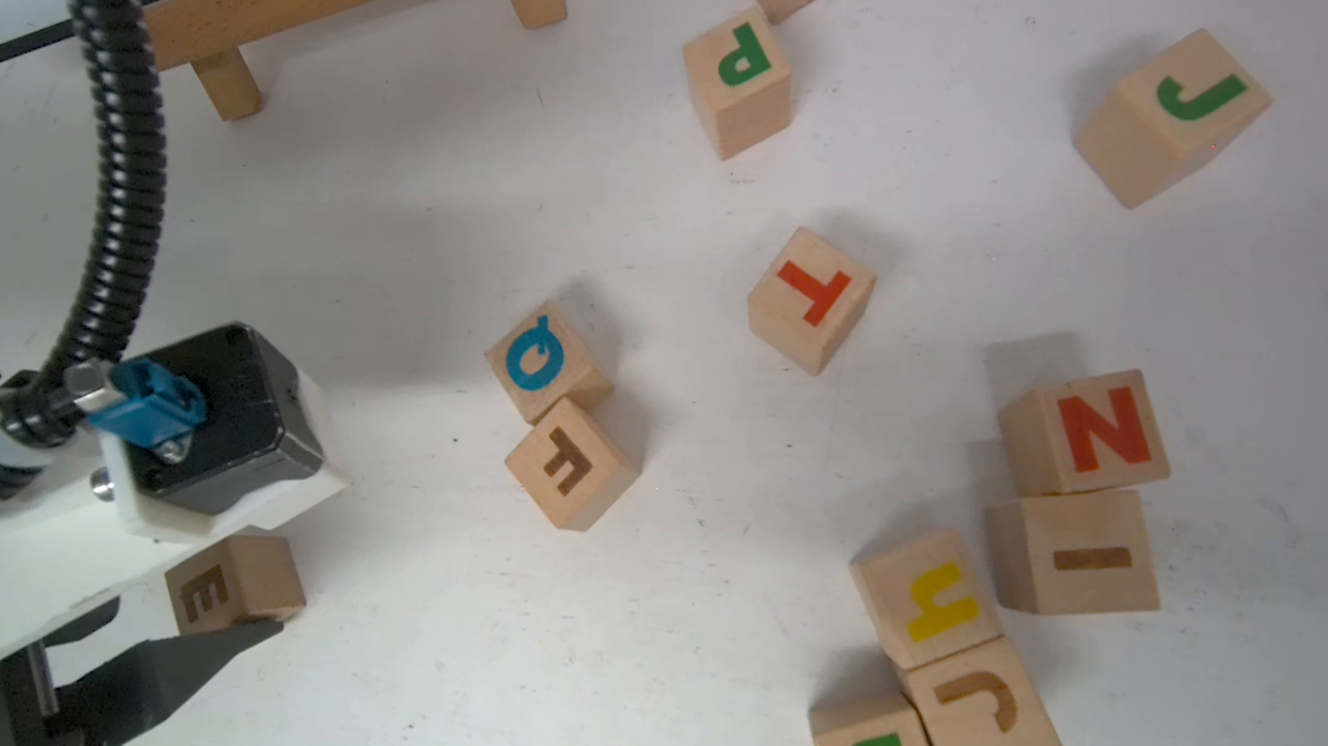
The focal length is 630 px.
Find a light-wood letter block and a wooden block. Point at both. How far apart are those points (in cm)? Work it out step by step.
Light-wood letter block: pixel (1067, 545), depth ≈ 17.1 cm
Wooden block: pixel (1186, 103), depth ≈ 18.5 cm
Offset in the image plane ≈ 12.7 cm
Depth offset = 18.5 - 17.1 = 1.4 cm
Distance = √(offset in the image plane² + depth offset²) = √(12.7² + 1.4²) = 12.8 cm
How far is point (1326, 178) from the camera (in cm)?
19.9
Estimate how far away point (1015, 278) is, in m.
0.21
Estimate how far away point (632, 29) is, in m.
0.27
